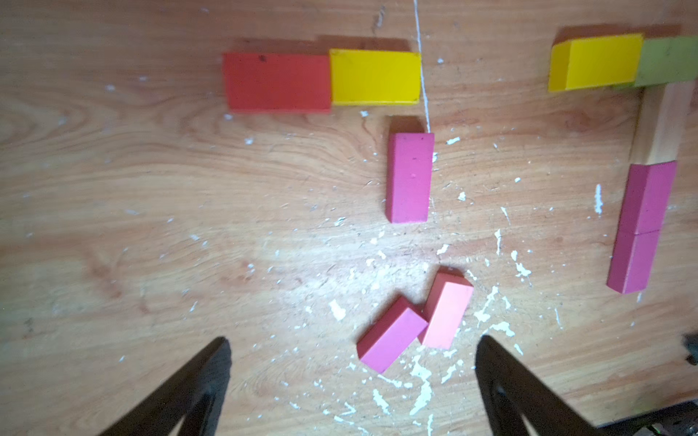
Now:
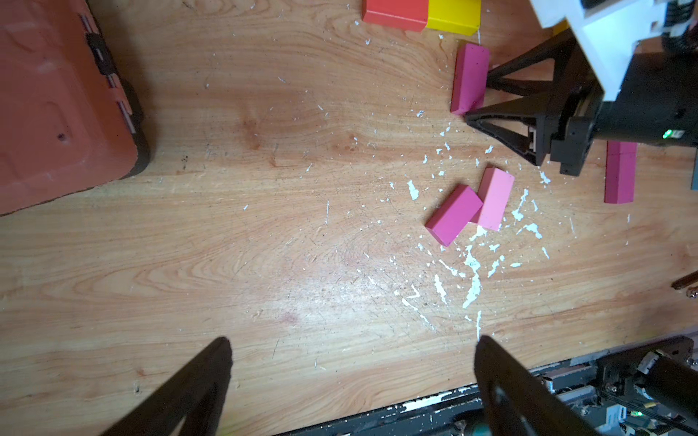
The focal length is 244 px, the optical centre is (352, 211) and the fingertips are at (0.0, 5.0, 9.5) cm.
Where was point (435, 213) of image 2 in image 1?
[369, 331]
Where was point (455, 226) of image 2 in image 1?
[394, 349]
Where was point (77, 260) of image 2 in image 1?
out of view
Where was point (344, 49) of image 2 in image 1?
[216, 157]
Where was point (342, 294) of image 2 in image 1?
[260, 422]
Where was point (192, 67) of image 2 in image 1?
[1, 217]
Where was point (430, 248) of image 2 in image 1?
[366, 365]
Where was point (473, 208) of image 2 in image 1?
[416, 329]
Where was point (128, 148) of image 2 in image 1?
out of view
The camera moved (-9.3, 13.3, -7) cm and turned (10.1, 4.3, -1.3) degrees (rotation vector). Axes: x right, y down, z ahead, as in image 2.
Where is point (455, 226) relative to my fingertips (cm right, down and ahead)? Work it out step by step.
Same point in image 1: (394, 349)
Lens distortion: small
With the camera's turn undone = (394, 349) rotated by (-10.1, -4.3, 1.3) degrees = (375, 412)
Shift in y = 412 - 226 = 186 px
Pixels from centre = 412 - 211 = 201 px
Depth = (focal length · move down - pixels from centre · move ahead) / shift = (244 · 13.3 - 201 · (-7)) / 186 = (3245.2 - (-1407)) / 186 = 4652.2 / 186 = 25.0 cm
Right of the camera = (x - centre x) · depth / focal length = (455 - 352) · 25.0 / 244 = 10.6 cm
Down from the camera = (y - centre y) · depth / focal length = (226 - 211) · 25.0 / 244 = 1.5 cm
From the fingertips = (right, down, depth) - fingertips = (10.6, 1.5, 25.0) - (0.0, 5.0, 9.5) = (10.6, -3.5, 15.5) cm
Between the fingers? no
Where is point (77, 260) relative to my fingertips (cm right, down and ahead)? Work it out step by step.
Same point in image 1: out of view, so can't triangulate
Depth ≈ 19.4 cm
Right of the camera ≈ -22.0 cm
Down from the camera ≈ 3.7 cm
From the fingertips = (right, down, depth) - fingertips = (-22.0, 3.7, 19.4) - (0.0, 5.0, 9.5) = (-22.0, -1.3, 9.9) cm
Between the fingers? no
